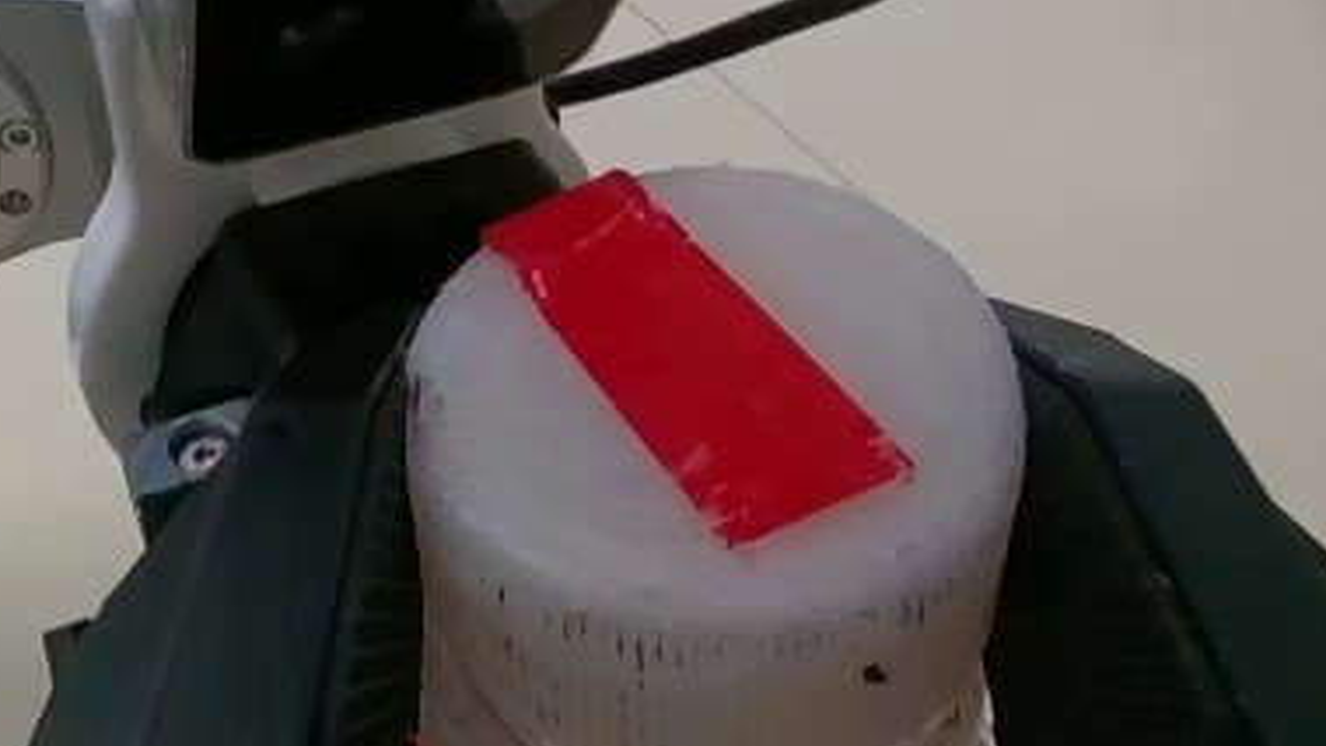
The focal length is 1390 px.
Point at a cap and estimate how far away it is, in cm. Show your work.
Pixel: (704, 719)
Edges: (421, 534), (1005, 534)
Size in the image = 1005 - 421 = 584 px
Actual size ≈ 3.2 cm
Distance = focal length * actual size / size in the image = 1390 * 3.2 / 584 = 7.6 cm
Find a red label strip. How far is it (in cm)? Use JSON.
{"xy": [750, 425], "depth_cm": 7.6}
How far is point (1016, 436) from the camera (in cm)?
7.6
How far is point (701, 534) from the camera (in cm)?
7.2
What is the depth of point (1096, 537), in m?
0.070
